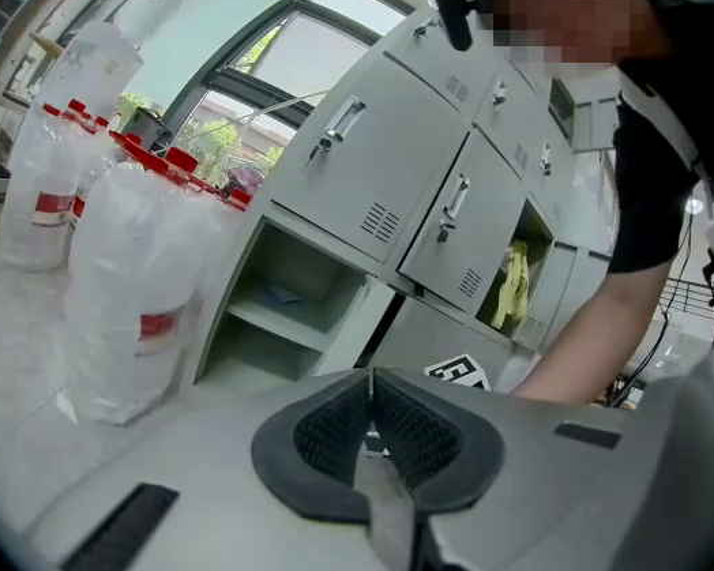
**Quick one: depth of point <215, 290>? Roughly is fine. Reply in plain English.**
From the lens, point <215, 290> is about 38 centimetres away.

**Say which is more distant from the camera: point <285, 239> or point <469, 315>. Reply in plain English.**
Of point <285, 239> and point <469, 315>, the one with the larger depth is point <285, 239>.

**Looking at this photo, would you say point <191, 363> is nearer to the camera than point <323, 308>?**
Yes

